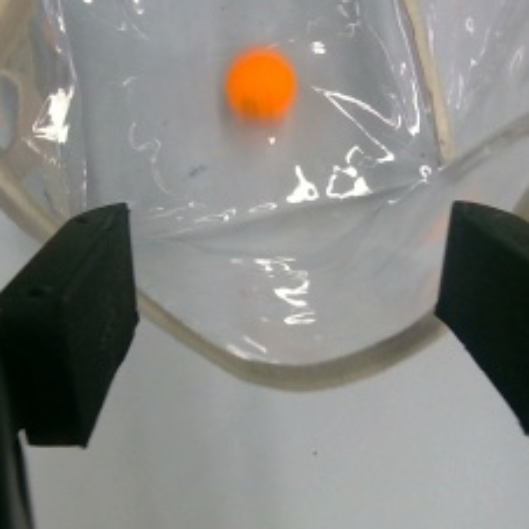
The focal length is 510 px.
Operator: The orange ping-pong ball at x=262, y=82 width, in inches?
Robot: The physical width of the orange ping-pong ball at x=262, y=82 comes out to 1.7 in.
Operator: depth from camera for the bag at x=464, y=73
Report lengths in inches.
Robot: Seen from the camera, the bag at x=464, y=73 lies at a depth of 12.4 in.
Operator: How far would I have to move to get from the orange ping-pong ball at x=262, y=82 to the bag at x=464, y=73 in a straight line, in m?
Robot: Measured point to point, the orange ping-pong ball at x=262, y=82 and the bag at x=464, y=73 are 0.128 m apart.
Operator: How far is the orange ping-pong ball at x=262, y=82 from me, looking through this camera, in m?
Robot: From where the picture was taken, the orange ping-pong ball at x=262, y=82 is about 0.306 m away.
